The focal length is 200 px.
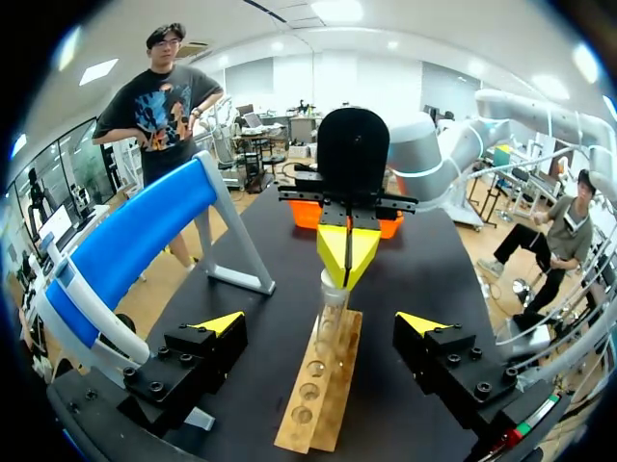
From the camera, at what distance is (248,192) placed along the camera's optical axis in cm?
244.6

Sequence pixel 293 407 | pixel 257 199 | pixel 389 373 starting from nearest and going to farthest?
pixel 293 407
pixel 389 373
pixel 257 199

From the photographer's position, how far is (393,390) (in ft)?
0.774

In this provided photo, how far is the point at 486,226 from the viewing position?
192.2cm

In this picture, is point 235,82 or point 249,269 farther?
point 235,82

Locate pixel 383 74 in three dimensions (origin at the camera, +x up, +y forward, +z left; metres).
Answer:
(3.923, 3.445, -1.526)

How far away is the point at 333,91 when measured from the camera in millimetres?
3984

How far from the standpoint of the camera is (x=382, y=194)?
0.620 feet

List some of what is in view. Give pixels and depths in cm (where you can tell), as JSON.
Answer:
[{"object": "rack", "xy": [318, 394], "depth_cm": 17.7}, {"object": "tube", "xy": [330, 313]}]

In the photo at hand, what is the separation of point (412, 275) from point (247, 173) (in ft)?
8.023

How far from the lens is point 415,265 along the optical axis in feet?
1.455

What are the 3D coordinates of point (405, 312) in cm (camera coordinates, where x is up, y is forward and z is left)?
(-13.6, 34.9, -16.6)

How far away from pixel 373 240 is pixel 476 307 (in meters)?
0.389

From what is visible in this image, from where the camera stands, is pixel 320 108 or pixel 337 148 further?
pixel 320 108

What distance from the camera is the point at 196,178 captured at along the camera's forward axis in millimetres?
227

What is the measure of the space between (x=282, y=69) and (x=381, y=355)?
19.198 feet

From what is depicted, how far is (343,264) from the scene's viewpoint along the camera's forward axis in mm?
130

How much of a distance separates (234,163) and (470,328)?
9.404 ft
